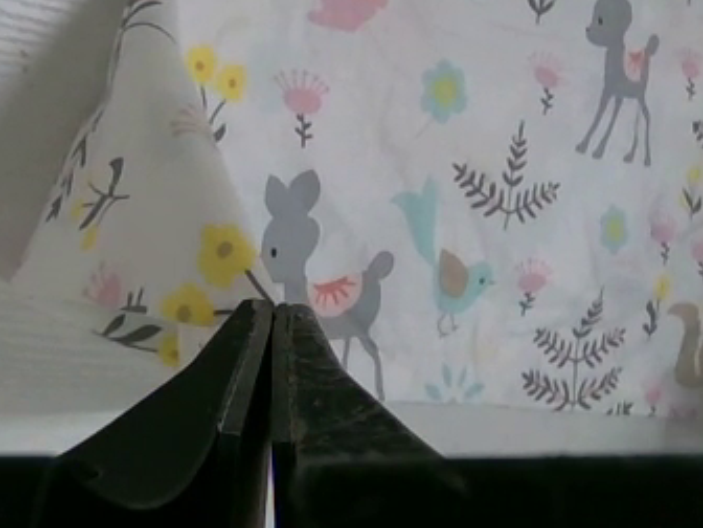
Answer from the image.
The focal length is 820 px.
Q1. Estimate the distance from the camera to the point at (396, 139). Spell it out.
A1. Thirty-five centimetres

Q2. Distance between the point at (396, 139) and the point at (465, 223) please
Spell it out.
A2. Six centimetres

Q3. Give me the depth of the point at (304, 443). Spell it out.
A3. Eight centimetres

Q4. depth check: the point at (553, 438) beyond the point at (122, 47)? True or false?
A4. True

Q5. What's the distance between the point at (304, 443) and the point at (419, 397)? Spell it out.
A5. Thirty centimetres

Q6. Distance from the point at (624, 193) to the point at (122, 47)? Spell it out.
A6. Thirty centimetres

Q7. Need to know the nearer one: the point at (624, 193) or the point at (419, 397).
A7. The point at (419, 397)

